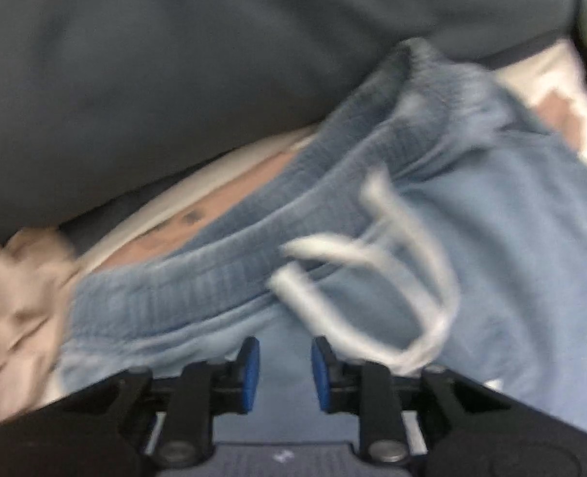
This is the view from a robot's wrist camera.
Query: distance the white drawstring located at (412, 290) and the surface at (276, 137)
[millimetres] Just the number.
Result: 148
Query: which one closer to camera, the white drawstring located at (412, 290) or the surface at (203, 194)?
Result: white drawstring located at (412, 290)
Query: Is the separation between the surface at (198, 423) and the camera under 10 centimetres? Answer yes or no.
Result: Yes
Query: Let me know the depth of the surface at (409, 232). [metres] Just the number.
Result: 0.209
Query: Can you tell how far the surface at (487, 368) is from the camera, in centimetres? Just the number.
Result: 19.5
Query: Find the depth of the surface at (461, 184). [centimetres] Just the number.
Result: 24.3
